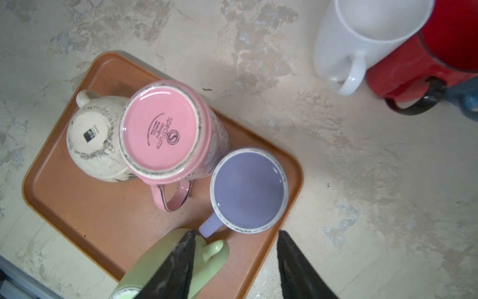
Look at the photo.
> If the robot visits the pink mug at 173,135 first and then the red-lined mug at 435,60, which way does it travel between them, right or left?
right
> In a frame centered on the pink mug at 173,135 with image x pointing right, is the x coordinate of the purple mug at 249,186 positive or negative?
positive
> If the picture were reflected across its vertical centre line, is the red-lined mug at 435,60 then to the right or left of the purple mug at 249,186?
left
